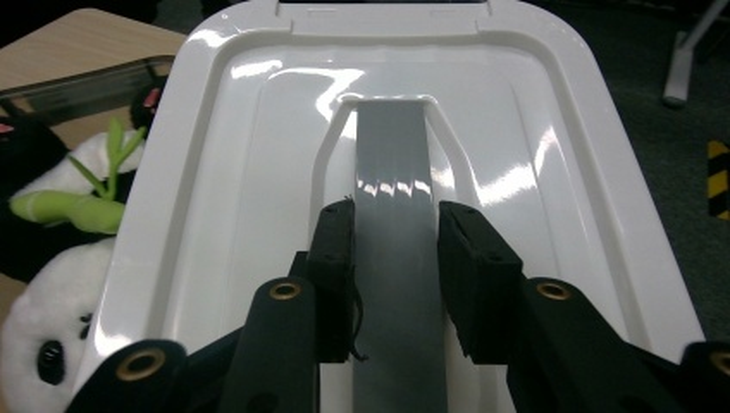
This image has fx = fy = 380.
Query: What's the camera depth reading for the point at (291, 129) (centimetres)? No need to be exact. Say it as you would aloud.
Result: Sixteen centimetres.
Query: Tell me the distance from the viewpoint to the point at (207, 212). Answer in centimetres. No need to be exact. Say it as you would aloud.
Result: Fourteen centimetres.
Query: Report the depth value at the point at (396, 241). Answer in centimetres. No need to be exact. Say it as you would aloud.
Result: Eleven centimetres.
